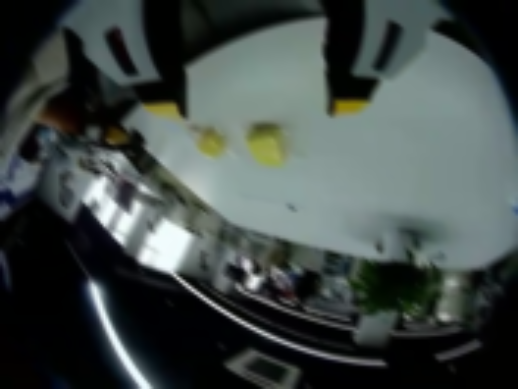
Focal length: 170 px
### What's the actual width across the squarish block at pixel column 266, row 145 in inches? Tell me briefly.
My estimate is 3.5 in.

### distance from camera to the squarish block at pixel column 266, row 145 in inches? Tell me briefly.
Maybe 14.1 in.

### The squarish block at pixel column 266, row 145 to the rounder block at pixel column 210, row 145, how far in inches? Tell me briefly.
Just about 6.9 in.

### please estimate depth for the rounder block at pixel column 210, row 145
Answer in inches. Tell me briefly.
Depth: 17.6 in.

